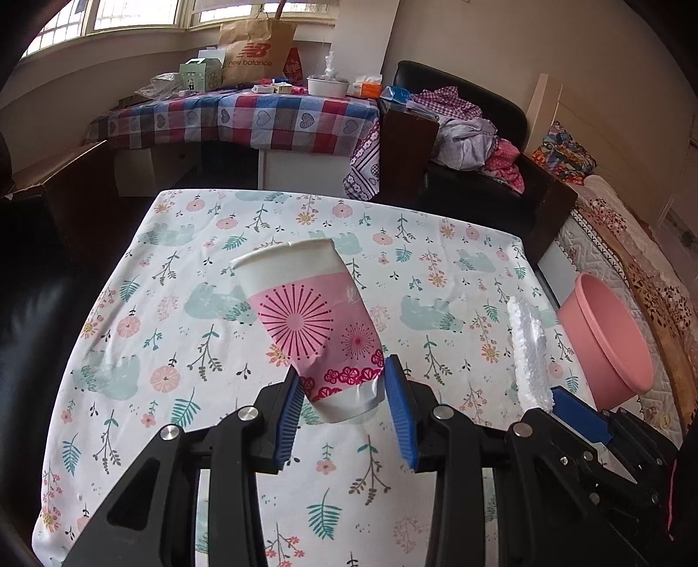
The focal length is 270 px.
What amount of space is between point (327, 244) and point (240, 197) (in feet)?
0.739

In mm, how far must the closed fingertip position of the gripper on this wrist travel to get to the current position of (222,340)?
105

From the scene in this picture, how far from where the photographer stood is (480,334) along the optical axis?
9.24 inches

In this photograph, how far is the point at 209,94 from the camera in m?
0.716

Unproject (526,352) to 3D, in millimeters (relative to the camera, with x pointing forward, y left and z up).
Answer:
(150, -122, -38)

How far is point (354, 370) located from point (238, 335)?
0.361 feet

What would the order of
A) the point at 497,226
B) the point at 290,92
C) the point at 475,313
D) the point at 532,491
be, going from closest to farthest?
1. the point at 532,491
2. the point at 475,313
3. the point at 290,92
4. the point at 497,226

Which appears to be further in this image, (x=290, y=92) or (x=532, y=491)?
(x=290, y=92)

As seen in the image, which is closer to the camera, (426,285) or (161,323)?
(161,323)

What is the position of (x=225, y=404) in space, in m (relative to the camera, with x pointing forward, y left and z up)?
(0.152, 0.079, -0.070)

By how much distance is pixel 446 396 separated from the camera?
0.611 feet

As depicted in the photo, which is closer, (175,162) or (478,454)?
(478,454)

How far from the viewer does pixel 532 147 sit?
1143mm

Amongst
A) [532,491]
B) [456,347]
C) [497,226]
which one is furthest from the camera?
[497,226]

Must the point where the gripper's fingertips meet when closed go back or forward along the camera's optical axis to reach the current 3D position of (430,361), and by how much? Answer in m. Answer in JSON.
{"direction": "forward", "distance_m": 0.075}

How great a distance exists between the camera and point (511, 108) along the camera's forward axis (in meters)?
1.020

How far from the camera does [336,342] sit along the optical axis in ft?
0.380

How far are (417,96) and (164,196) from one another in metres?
1.216

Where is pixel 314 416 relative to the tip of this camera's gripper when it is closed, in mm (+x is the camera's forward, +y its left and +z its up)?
(29, 21, -42)

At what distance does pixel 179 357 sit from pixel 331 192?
0.943 metres

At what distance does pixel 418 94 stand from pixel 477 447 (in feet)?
4.539

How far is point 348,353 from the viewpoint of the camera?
11.7 centimetres

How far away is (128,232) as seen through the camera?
0.804 m

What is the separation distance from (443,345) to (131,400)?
251mm

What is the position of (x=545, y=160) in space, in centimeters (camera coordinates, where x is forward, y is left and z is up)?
(109.2, -114.6, 78.7)

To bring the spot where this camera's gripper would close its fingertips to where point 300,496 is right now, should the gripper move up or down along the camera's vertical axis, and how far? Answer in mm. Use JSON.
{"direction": "down", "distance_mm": 81}

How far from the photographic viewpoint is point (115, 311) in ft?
0.547
